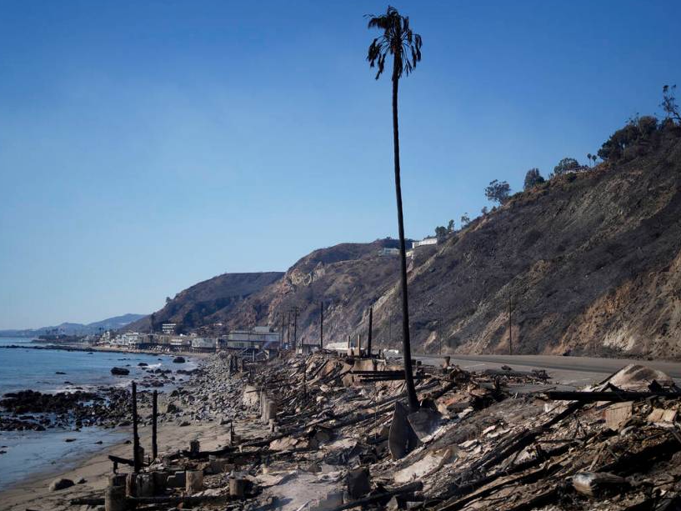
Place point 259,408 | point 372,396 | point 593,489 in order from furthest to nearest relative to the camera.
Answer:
point 259,408 > point 372,396 > point 593,489

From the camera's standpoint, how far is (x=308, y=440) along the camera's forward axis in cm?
1961

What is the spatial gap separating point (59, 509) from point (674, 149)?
212ft

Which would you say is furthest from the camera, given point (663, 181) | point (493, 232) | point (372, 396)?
point (493, 232)

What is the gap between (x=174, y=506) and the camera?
50.3 feet

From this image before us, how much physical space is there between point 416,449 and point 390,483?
198 cm

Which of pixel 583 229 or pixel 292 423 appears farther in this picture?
pixel 583 229

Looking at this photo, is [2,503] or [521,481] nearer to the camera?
[521,481]

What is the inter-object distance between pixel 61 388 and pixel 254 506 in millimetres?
66905

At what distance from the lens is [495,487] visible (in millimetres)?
9296

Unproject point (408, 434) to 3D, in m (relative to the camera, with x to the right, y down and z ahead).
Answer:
(1.73, 4.53, 15.25)

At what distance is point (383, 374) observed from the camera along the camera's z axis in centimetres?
2413

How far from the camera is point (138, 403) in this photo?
5627 centimetres

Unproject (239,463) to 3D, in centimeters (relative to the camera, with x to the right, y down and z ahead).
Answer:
(-311, 642, 1881)

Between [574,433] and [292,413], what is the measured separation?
2002cm

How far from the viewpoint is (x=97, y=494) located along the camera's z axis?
19658 mm

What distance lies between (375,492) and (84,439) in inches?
1139

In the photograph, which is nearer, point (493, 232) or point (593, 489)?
point (593, 489)

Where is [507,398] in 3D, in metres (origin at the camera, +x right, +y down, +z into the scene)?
(4.39, 3.75, 15.78)

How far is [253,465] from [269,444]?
2.68 m

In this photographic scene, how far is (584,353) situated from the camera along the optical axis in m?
40.4

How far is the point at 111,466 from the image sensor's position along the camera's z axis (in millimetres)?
26229

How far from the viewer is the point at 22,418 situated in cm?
4575
